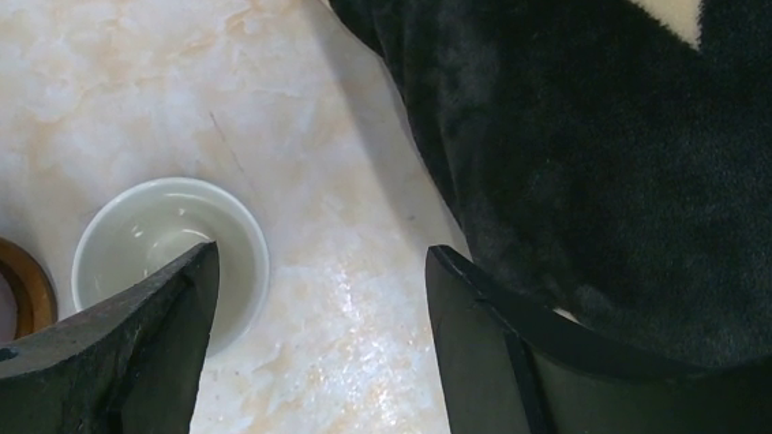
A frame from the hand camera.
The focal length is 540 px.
Input: Could you work out how far sideways the hand must move to line up with the brown coaster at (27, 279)?
Output: left: 6.8 in
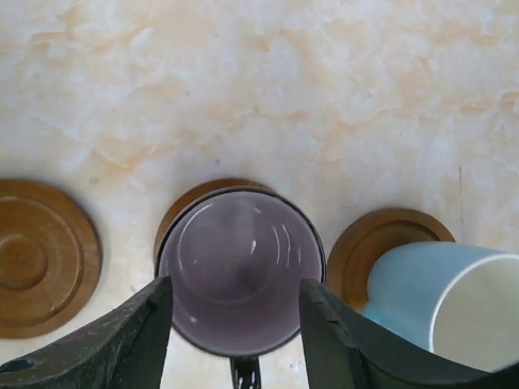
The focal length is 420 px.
Input: Could you work out how far sideways the hand must move to line up with the light blue cup?
Output: right: 6.3 in
